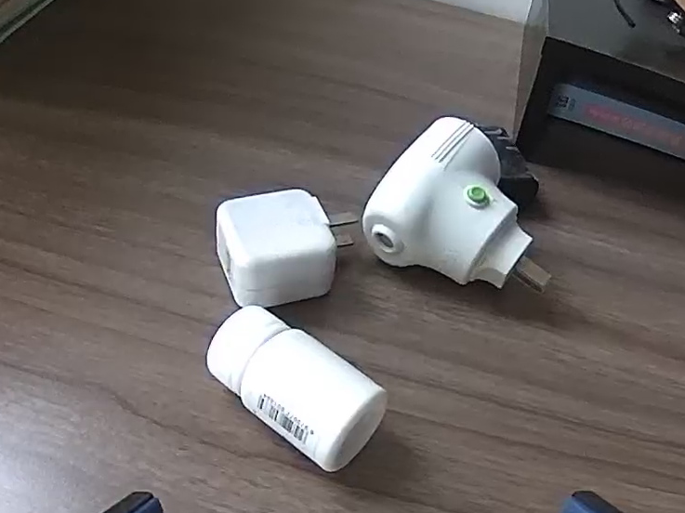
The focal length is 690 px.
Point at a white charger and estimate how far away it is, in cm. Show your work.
Pixel: (277, 243)
Endpoints: (218, 258), (339, 237)
Size in pixels = √((339 − 218)² + (258 − 237)²) = 123 px
Physical size ≈ 4.8 cm
Distance from the camera = focal length × physical size / size in pixels = 690 × 4.8 / 123 = 26.9 cm
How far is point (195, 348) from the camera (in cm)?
25.8
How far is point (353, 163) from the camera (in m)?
0.34
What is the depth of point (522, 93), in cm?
38.4
